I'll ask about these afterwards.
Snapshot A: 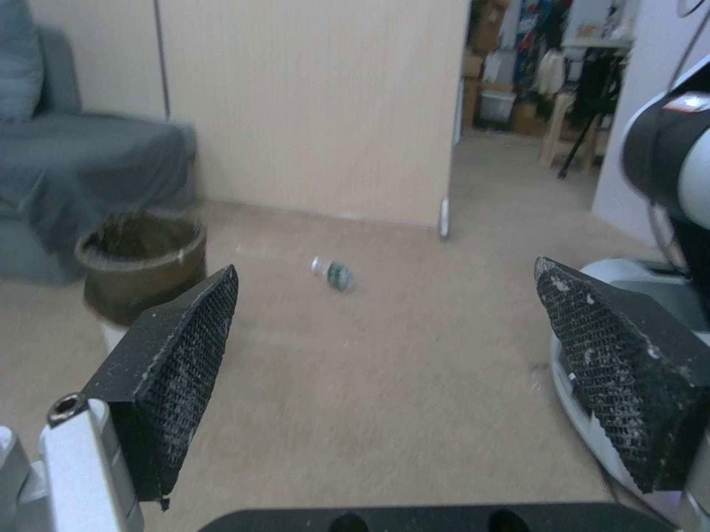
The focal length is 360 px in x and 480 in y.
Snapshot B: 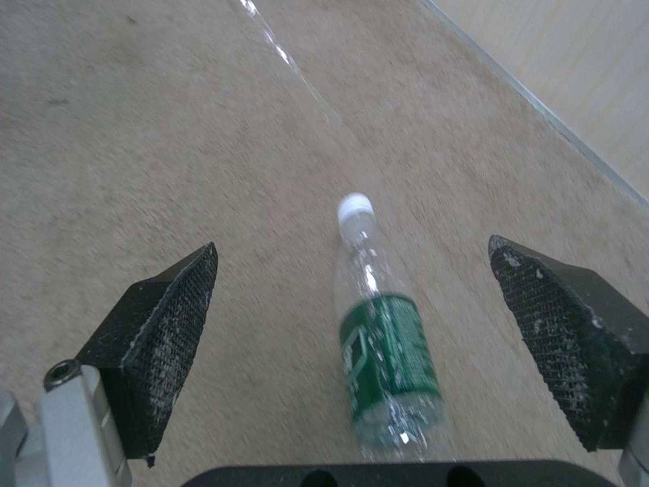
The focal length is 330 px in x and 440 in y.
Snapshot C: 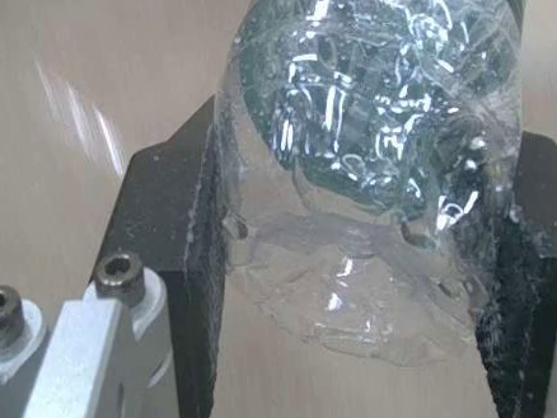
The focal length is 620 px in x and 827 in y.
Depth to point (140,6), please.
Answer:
57.2 cm from the camera.
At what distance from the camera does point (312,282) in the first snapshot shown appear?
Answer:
Roughly 118.1 cm from the viewpoint.
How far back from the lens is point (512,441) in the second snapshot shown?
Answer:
I'd say 24.9 cm.
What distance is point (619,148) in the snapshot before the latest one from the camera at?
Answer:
Point (619,148) in the snapshot before the latest one sits about 46.9 cm away.
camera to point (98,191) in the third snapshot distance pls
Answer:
Looks like 39.5 cm.
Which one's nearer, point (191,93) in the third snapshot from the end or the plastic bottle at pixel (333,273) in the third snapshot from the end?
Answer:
That's the plastic bottle at pixel (333,273) in the third snapshot from the end.
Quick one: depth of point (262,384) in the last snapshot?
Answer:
It's 31.8 cm away.
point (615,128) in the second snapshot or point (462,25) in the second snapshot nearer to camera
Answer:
Closer: point (615,128) in the second snapshot
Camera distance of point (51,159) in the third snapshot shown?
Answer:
I'd estimate 40.6 cm.
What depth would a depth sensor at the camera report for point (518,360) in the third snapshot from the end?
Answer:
I'd estimate 93.2 cm.
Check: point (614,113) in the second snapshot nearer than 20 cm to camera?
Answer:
No.
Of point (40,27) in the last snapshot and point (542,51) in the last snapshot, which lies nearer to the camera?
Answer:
The nearer one is point (40,27) in the last snapshot.
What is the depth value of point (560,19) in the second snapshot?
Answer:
That's 48.2 cm.
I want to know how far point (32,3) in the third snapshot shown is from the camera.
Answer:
54.7 cm from the camera.
